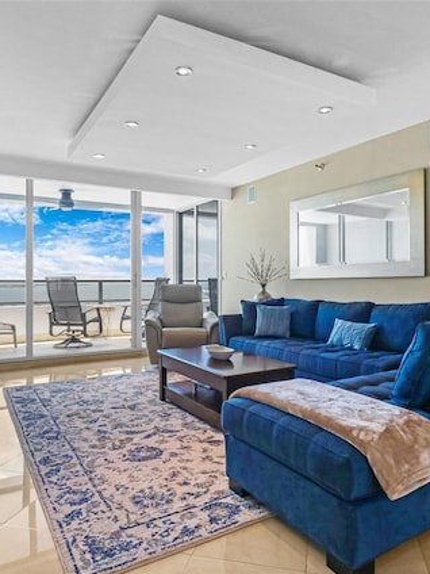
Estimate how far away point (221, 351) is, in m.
3.59
